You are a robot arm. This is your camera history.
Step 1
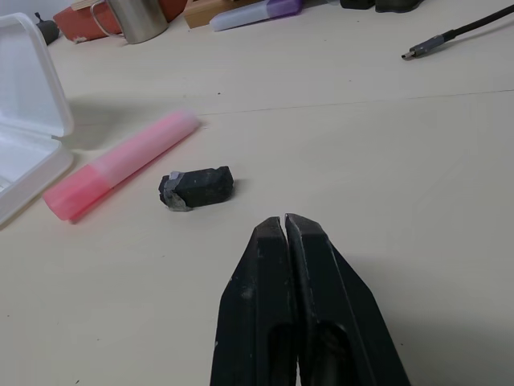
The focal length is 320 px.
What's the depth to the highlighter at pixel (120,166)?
0.207 m
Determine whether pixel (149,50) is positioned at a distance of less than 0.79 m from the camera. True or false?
true
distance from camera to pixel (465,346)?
0.094 m
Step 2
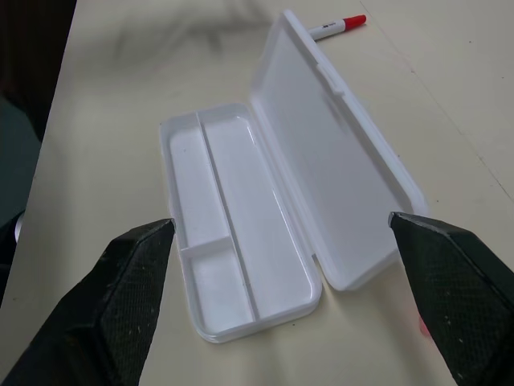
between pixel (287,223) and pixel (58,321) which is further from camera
pixel (287,223)
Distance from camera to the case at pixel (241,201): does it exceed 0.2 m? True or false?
true
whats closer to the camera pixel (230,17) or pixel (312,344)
pixel (312,344)
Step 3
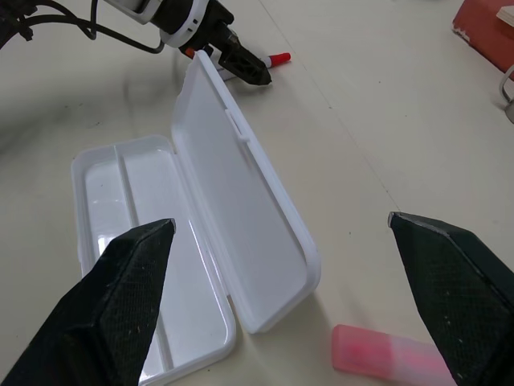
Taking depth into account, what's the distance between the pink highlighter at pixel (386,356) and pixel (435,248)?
0.155 m
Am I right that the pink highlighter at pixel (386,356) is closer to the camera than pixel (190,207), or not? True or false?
true
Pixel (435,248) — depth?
0.078 m
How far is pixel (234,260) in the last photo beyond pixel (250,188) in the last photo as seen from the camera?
0.032 m
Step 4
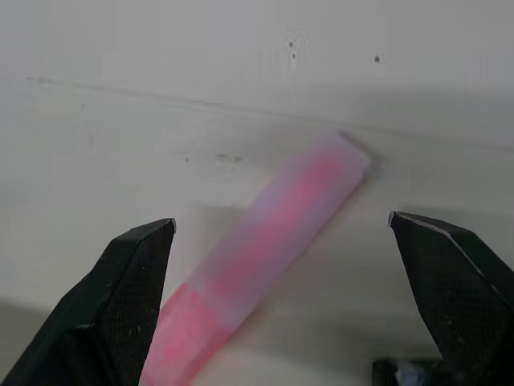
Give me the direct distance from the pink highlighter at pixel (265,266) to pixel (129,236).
0.063 m
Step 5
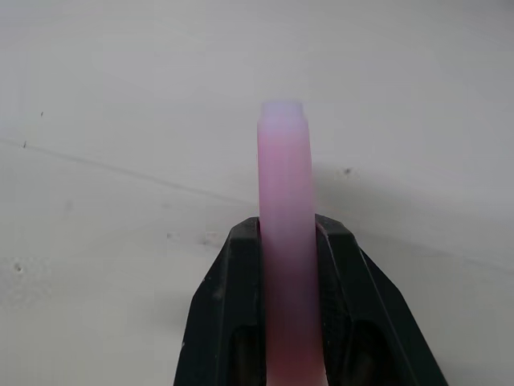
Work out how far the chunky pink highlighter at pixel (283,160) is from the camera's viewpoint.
0.084 m
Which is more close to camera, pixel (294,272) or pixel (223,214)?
pixel (294,272)
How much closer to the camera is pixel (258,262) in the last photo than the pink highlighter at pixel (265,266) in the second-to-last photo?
0.060 m
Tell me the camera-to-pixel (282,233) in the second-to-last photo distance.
0.129 m
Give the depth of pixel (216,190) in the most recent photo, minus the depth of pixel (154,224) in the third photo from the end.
0.068 m
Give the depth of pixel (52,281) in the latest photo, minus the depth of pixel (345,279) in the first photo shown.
0.078 m
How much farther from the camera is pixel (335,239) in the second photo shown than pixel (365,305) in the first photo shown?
0.134 m
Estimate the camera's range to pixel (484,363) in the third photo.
0.062 m
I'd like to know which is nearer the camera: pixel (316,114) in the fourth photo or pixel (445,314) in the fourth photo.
pixel (445,314) in the fourth photo
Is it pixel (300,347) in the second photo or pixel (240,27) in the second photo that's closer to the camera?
pixel (300,347) in the second photo
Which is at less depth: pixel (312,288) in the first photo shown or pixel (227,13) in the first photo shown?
pixel (312,288) in the first photo shown
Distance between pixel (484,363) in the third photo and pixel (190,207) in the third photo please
0.222 m
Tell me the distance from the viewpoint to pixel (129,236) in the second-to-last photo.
0.079 m
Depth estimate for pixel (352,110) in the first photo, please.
0.196 m
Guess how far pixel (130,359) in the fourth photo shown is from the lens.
0.067 m
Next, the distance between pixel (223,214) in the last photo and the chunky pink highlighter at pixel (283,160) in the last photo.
0.079 m
